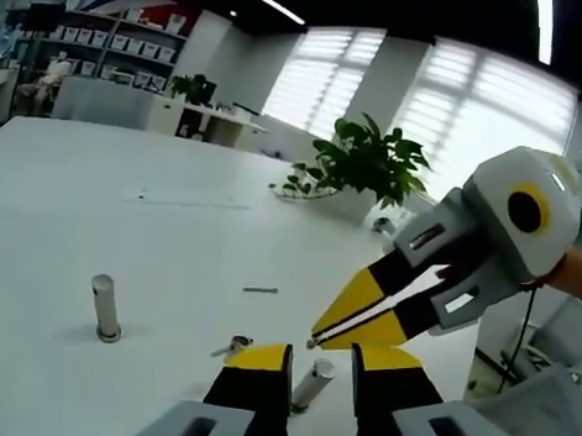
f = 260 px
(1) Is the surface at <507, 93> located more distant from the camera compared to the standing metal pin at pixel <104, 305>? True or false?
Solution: True.
